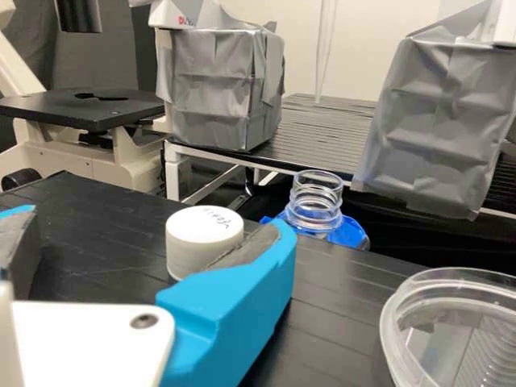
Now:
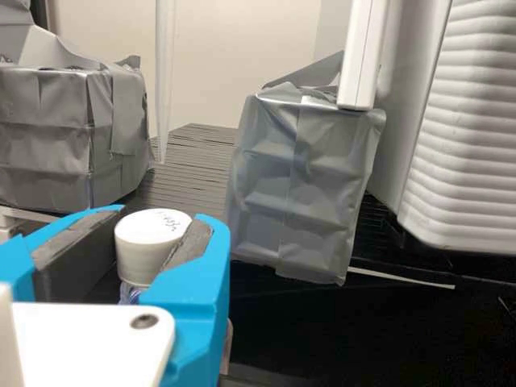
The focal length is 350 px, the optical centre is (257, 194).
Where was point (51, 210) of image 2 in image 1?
[214, 147]
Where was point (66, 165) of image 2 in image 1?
[230, 110]
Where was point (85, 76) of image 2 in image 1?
[253, 33]
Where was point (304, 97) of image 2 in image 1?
[458, 38]
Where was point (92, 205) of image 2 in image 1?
[245, 145]
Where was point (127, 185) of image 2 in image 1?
[266, 133]
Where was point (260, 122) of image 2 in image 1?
[412, 62]
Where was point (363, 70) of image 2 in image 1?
out of view
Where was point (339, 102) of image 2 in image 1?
[495, 40]
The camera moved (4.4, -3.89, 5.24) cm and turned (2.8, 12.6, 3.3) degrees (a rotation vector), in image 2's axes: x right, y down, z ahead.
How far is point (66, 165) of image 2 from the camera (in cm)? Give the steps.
In image 1: (230, 110)
Lens distortion: small
Corrected for the turn = (230, 110) rotated by (-2.8, -12.6, -3.3) degrees = (146, 129)
Shift in x = 146 - 66 = 80 px
Pixels from centre = 146 - 257 = -111 px
Depth = (focal length * move right - pixels from centre * move ahead) / shift = (350 * 4.4 - (-111) * 5.24) / 80 = (1540 - (-581.64)) / 80 = 2121.64 / 80 = 26.5 cm
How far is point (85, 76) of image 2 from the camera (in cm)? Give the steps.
In image 1: (253, 33)
Lens distortion: small
Corrected for the turn = (253, 33) rotated by (-2.8, -12.6, -3.3) degrees = (167, 52)
Shift in x = 167 - 85 = 82 px
Pixels from centre = 167 - 257 = -90 px
Depth = (focal length * move right - pixels from centre * move ahead) / shift = (350 * 4.4 - (-90) * 5.24) / 82 = (1540 - (-471.6)) / 82 = 2011.6 / 82 = 24.5 cm
